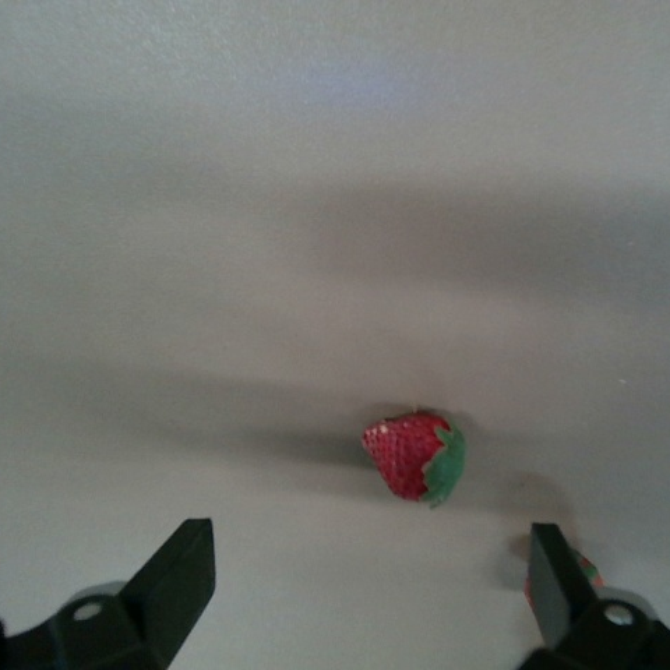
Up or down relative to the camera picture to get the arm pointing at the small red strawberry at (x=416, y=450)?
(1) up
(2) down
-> (1)
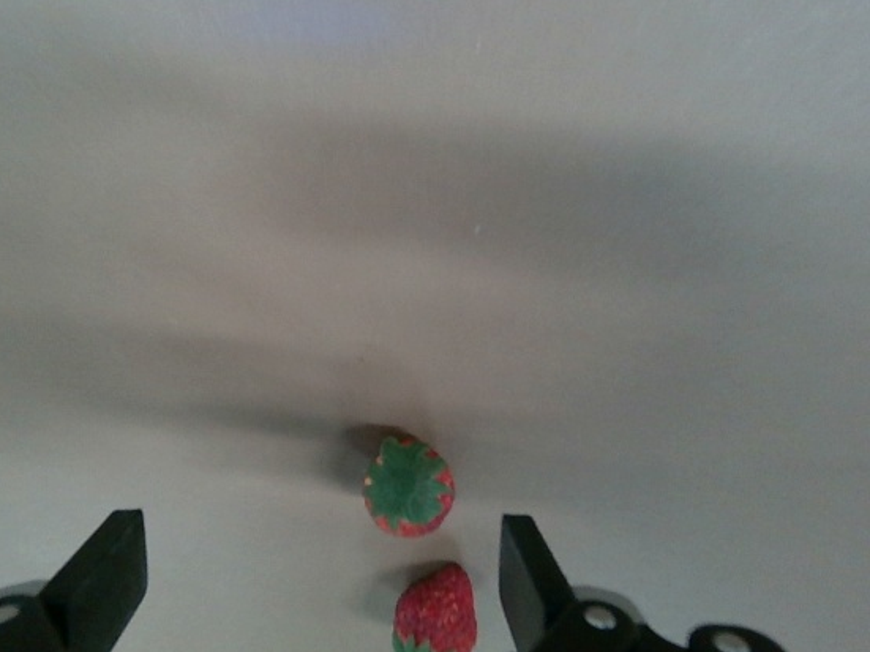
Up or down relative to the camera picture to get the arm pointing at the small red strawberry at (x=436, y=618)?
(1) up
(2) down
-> (2)
